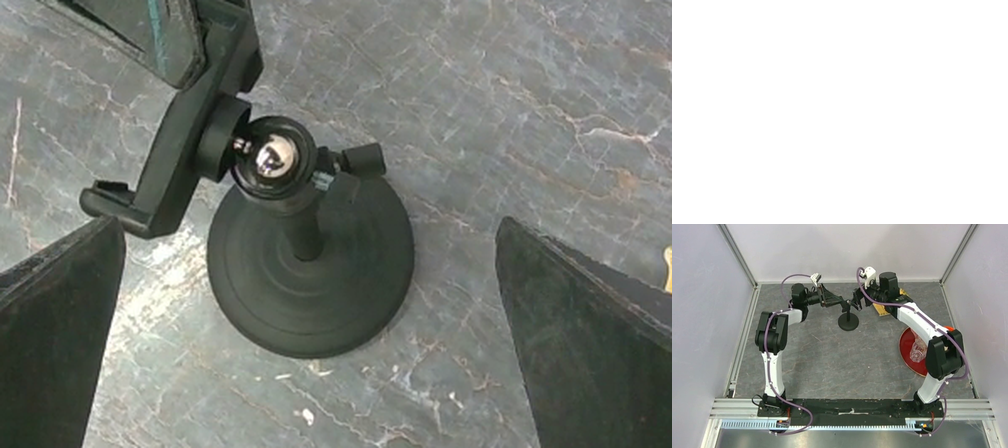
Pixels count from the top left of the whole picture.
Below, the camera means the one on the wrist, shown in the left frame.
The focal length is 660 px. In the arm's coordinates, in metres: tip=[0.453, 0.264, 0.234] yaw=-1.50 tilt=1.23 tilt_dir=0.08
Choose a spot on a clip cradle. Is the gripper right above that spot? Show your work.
Clip cradle: pixel (172, 169)
Going straight down, the gripper lands at: (330, 325)
Error right in the image ~ -0.041 m
Error up in the image ~ 0.028 m
Image right, in the arm's axes = (cos(yaw), sin(yaw)) = (cos(-1.50), sin(-1.50)) = (0.071, -0.997)
Image up, in the arm's axes = (-sin(yaw), cos(yaw)) = (0.997, 0.071)
Move = error right * image right + error up * image up = -0.041 * (0.071, -0.997) + 0.028 * (0.997, 0.071) = (0.025, 0.043) m
Goal = tip + move = (0.453, 0.264) + (0.025, 0.043) = (0.478, 0.307) m
Distance to move = sqrt(0.025**2 + 0.043**2) = 0.050 m
Lined up (within 0.02 m)? 0.050 >= 0.02, so no
